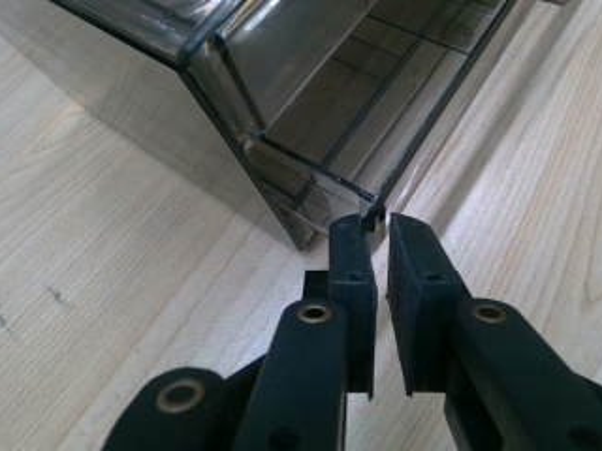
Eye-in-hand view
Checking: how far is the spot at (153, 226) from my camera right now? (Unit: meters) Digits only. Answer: 0.175
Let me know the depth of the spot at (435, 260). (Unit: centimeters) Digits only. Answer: 8.0
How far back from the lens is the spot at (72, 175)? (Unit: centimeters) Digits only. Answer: 19.1
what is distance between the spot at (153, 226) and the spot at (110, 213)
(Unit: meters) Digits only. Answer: 0.022
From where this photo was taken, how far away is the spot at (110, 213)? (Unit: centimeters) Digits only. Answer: 18.1
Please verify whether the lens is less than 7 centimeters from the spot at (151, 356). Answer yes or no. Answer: no
